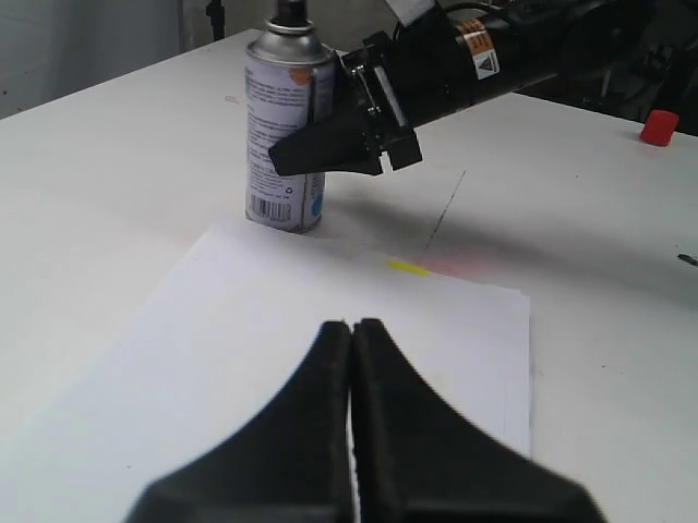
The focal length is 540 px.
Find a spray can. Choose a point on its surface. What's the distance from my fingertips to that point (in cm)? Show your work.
Where the fingertips would meet: pixel (354, 380), depth ≈ 12.0 cm
Spray can: pixel (289, 64), depth ≈ 33.1 cm
Forward = object depth - fingertip depth = 33.1 - 12.0 = 21.1 cm
Right of the fingertips ≈ -3.7 cm
Down from the fingertips ≈ -13.8 cm
Total distance = √(forward² + right² + down²) = √(21.1² + (-3.7)² + (-13.8)²) = 25.5 cm
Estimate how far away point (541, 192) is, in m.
0.526
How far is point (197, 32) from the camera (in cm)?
114.2
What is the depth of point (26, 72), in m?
0.827
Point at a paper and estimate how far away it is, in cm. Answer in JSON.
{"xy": [224, 331], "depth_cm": 32.1}
